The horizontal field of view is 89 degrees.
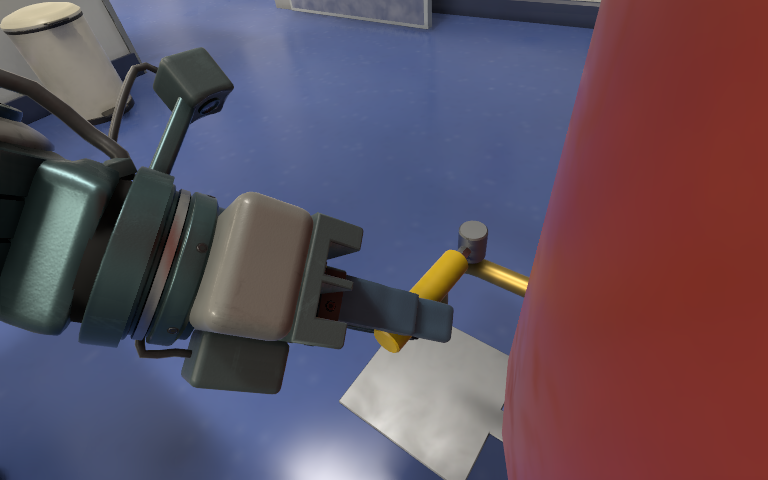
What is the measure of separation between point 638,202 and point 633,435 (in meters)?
0.045

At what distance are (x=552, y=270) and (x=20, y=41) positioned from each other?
6.123ft

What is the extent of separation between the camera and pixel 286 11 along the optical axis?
7.870ft

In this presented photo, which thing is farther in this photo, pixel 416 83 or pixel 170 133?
pixel 416 83

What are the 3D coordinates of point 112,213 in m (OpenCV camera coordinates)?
(-0.091, -0.009, 0.131)

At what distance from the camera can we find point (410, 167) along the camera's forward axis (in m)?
1.122

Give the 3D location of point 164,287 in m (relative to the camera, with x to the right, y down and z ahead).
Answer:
(-0.076, 0.016, 0.134)

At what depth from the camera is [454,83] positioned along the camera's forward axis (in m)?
1.473

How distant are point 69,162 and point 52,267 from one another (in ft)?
0.115

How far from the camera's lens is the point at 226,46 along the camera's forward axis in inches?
80.52

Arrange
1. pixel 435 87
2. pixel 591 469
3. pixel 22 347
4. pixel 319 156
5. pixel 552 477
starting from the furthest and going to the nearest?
pixel 435 87, pixel 319 156, pixel 22 347, pixel 552 477, pixel 591 469

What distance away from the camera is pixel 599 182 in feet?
0.281

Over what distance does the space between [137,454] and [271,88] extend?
1378 mm

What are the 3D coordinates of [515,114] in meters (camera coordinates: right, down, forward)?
(0.428, -0.408, 1.270)

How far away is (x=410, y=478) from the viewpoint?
575mm

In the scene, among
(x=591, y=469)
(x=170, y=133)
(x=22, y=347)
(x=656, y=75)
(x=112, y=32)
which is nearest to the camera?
(x=656, y=75)

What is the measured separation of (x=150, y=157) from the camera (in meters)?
1.312

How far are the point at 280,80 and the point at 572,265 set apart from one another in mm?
1769

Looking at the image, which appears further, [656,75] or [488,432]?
[488,432]

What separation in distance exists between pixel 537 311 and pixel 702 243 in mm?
94

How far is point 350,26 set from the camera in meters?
2.071

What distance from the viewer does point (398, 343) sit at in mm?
207

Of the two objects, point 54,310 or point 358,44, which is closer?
point 54,310
